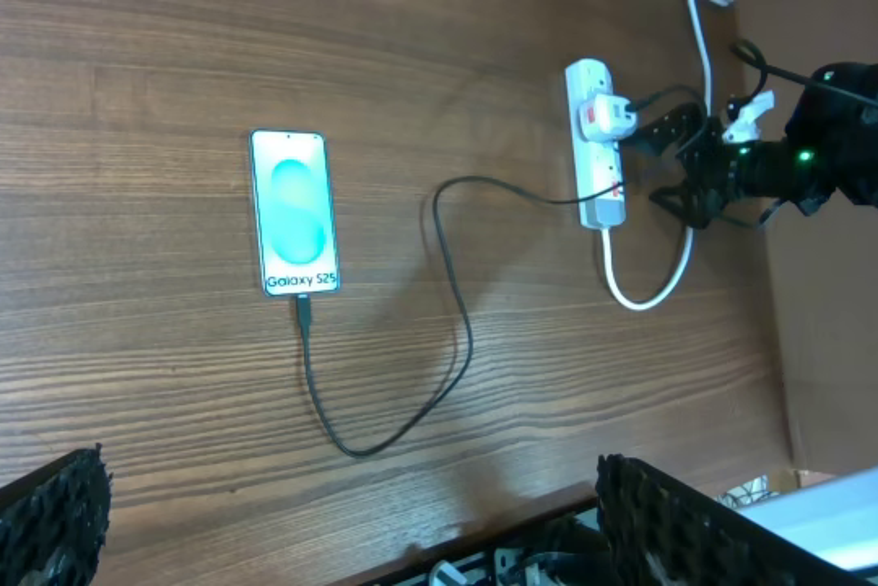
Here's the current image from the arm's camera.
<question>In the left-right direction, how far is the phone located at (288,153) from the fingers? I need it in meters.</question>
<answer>0.067 m to the left.</answer>
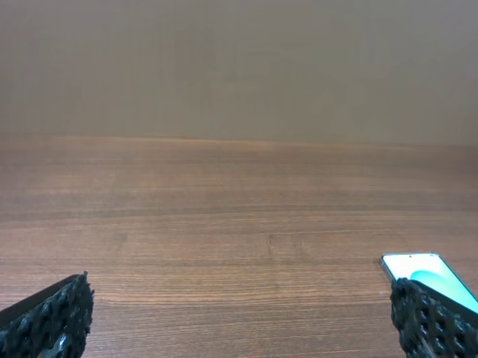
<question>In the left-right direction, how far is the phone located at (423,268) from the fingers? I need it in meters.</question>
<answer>0.187 m to the right.</answer>
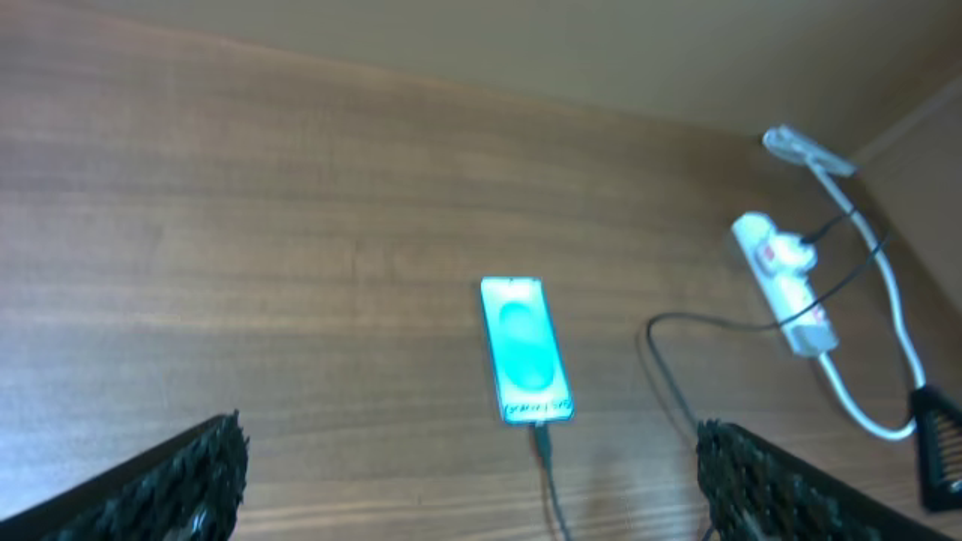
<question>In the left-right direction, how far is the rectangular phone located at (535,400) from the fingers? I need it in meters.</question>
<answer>0.048 m to the right.</answer>
